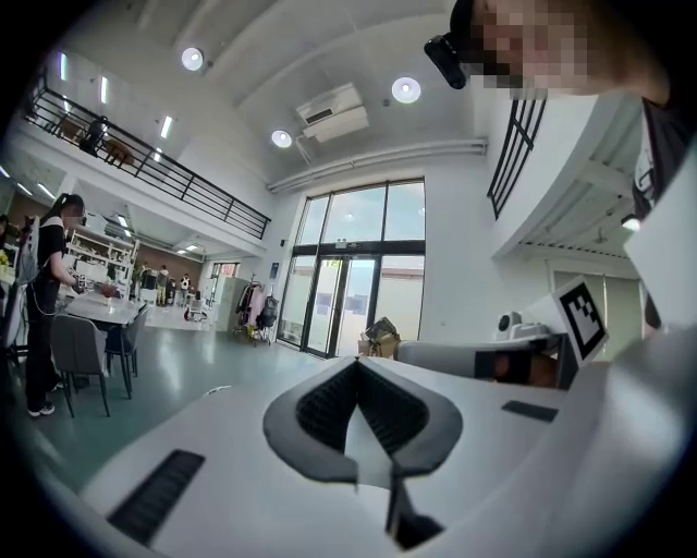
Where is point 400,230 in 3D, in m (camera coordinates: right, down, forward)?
(1.087, -1.029, 3.456)

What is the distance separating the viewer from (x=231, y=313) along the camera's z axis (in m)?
4.147

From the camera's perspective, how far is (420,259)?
317.6 centimetres

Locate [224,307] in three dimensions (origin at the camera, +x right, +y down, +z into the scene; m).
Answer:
(-3.886, 0.947, 4.328)

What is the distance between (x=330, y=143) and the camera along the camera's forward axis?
4022 millimetres

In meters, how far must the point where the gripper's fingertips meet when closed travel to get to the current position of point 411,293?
3.237

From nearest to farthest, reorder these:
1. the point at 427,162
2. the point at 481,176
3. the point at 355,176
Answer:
the point at 481,176 → the point at 427,162 → the point at 355,176

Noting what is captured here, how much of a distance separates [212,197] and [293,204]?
233.9 centimetres

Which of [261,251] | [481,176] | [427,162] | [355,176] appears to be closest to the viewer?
[481,176]

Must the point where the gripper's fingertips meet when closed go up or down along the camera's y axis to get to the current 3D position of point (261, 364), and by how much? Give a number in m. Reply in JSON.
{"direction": "down", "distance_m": 1.552}

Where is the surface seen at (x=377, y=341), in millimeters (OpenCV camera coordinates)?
(418, 1008, 2457)

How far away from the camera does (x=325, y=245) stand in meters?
4.159

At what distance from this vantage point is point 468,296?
238.7 cm

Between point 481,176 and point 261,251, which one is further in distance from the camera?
point 261,251

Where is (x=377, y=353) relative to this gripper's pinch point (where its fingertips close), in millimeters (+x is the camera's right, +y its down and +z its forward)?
(400, 1116, 2256)

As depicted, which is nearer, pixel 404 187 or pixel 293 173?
pixel 404 187

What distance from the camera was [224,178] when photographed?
138.59 inches

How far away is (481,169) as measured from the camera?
258.5cm

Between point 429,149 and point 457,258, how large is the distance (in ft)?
8.347

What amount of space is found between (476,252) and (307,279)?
379.5 cm

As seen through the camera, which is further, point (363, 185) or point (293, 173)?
point (293, 173)

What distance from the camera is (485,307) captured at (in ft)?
7.301

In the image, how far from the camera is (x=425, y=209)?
3.033 meters

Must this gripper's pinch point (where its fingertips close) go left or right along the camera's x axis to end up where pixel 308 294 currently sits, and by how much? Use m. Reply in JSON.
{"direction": "left", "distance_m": 1.070}

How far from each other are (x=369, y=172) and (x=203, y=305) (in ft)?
25.040

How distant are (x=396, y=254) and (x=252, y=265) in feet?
14.816

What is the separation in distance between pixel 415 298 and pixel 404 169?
116.79 inches
